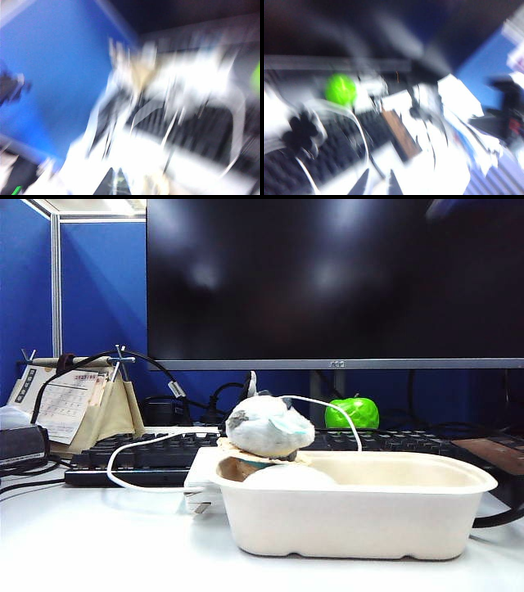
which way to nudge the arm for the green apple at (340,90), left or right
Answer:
The green apple at (340,90)? left.
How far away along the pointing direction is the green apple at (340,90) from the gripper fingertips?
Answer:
Close to 359 millimeters.
